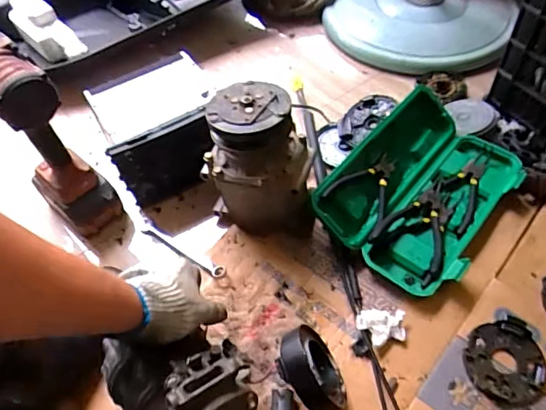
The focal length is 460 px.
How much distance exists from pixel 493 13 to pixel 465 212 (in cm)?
57.9

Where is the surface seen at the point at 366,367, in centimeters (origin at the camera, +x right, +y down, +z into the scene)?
(11.3, 19.6, 55.7)

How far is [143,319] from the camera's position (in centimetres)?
41.4

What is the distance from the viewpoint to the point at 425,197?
2.207 feet

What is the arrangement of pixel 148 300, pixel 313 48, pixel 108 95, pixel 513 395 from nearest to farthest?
pixel 148 300 → pixel 513 395 → pixel 108 95 → pixel 313 48

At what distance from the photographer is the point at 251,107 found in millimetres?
558

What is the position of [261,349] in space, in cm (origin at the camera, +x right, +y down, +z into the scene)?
(-1.4, 18.2, 58.1)

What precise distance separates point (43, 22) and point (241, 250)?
58.2cm

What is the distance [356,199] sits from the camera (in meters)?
0.66

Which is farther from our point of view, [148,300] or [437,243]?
[437,243]

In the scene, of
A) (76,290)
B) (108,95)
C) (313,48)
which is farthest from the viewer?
(313,48)

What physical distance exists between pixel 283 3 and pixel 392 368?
85.9 cm

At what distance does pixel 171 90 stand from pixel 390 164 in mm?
383

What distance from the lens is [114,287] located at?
0.39 meters

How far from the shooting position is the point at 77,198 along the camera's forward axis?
639mm

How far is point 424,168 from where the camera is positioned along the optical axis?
0.72 meters

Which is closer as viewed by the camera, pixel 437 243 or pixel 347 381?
pixel 347 381

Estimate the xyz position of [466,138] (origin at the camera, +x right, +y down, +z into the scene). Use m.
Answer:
(0.321, -0.110, 0.763)

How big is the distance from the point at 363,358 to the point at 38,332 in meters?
0.37

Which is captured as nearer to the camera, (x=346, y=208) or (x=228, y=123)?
(x=228, y=123)

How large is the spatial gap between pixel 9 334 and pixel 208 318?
205 mm

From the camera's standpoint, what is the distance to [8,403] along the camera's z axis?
0.47 m

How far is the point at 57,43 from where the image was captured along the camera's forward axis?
0.84 meters
